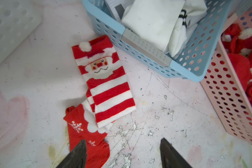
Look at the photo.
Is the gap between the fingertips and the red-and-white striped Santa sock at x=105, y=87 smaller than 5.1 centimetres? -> No
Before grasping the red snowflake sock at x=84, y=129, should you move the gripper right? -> No
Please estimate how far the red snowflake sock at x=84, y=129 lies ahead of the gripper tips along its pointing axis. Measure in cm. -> 6.6
